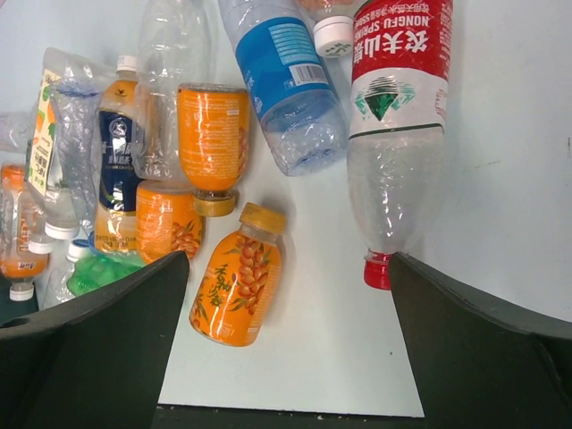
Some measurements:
[request] Should I tell a person facing the camera to turn to their right from the orange bottle at <239, 283> to find the red-and-white label at <402, 37>?
[reply] no
[request] From the camera's view, is it untrue that the orange bottle at <239, 283> is not to the right of the red-and-white label at <402, 37>?
[reply] no
